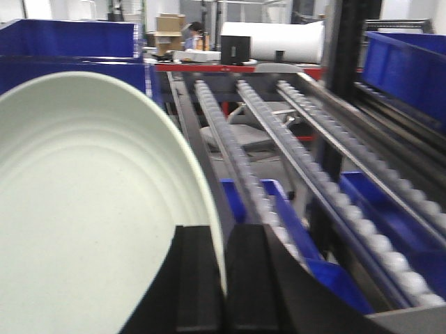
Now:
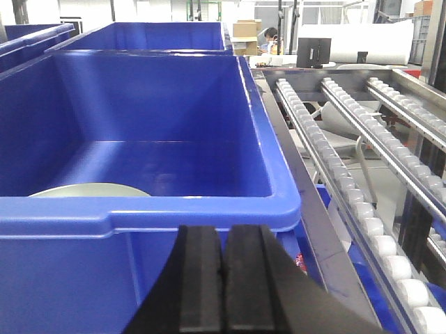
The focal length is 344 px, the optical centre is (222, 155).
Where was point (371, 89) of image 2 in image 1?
[280, 91]
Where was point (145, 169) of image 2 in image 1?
hidden
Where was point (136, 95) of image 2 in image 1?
hidden
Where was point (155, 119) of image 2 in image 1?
hidden
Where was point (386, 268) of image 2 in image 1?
hidden
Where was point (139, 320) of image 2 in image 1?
on the gripper
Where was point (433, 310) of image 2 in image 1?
hidden
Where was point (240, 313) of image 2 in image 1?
on the gripper
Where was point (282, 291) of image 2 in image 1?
on the gripper
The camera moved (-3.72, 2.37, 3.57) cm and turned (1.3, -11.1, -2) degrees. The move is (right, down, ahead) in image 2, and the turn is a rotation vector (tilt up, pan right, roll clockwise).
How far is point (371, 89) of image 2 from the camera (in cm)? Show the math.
In image 1: (280, 91)
Lens distortion: small
Corrected for the turn = (280, 91) rotated by (-1.3, 11.1, 2) degrees = (354, 99)
Parallax in x = 354 - 371 = -17 px
Pixels from centre = 354 - 222 = 132 px
Depth = (focal length * move right - pixels from centre * move ahead) / parallax = (344 * (-3.72) - 132 * 3.57) / (-17) = (-1279.68 - 471.24) / (-17) = -1750.92 / (-17) = 103.0 cm
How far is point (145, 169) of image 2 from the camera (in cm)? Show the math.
In image 1: hidden, so can't triangulate
Estimated depth: about 56.8 cm
